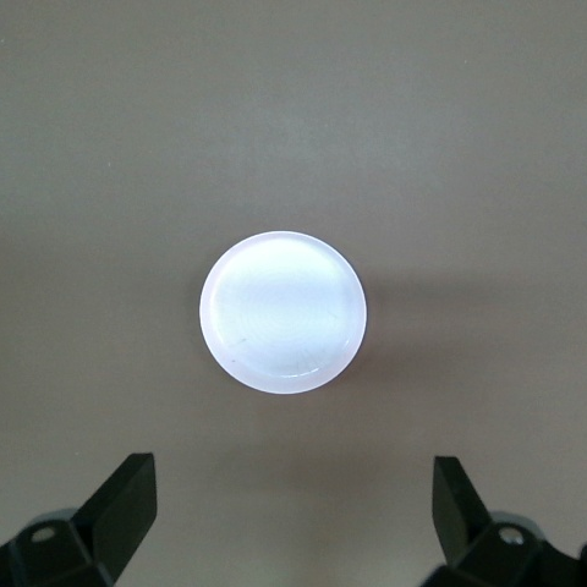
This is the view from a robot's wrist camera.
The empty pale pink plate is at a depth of 54.2 centimetres.
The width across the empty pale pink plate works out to 18.7 centimetres.
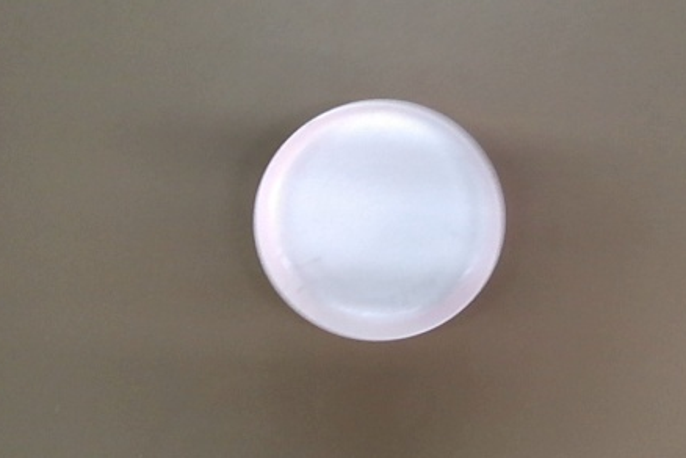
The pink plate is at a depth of 47.0 centimetres.
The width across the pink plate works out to 18.7 centimetres.
